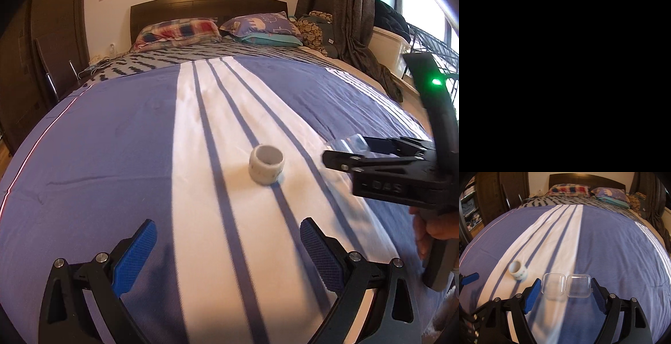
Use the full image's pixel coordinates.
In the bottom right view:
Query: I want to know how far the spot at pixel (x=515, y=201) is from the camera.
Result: about 103.7 cm
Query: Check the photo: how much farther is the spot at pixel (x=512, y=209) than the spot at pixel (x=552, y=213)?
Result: about 20.3 cm
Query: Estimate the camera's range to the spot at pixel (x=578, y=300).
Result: about 11.7 cm
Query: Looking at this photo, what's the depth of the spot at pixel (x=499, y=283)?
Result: about 13.1 cm
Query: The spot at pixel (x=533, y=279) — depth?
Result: about 14.3 cm
